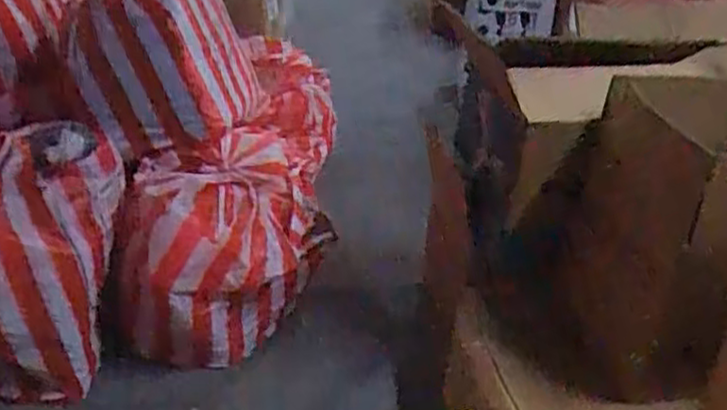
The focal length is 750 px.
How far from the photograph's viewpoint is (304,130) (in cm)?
174.3

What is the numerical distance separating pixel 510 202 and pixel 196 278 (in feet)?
1.92

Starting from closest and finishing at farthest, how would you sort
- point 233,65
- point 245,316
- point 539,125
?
point 539,125, point 245,316, point 233,65

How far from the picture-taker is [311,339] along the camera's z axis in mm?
1496

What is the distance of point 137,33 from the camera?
1.43 metres

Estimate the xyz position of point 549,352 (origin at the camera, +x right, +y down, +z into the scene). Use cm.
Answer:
(35.7, 28.4, 144.6)

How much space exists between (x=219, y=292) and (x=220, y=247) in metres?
0.10

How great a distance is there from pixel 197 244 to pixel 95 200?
19.8cm

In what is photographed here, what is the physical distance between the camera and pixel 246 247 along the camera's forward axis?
1319mm

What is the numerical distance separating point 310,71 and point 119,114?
66.8 centimetres

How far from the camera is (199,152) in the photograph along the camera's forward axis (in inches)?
56.16

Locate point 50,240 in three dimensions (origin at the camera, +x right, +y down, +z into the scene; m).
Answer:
(-0.528, 0.060, 1.268)

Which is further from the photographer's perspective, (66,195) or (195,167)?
(195,167)

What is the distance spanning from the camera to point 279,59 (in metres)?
1.98

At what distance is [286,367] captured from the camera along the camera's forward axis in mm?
1486

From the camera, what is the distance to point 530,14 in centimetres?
254.6

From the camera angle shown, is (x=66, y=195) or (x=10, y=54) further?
(x=10, y=54)

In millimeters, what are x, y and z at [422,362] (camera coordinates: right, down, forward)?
(119, 316, 1511)

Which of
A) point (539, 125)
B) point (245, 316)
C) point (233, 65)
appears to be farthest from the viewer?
point (233, 65)

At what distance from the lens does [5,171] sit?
1.26 m

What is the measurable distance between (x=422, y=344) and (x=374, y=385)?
0.13m

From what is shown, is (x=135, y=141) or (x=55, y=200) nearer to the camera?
(x=55, y=200)

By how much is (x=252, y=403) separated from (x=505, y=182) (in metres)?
0.65
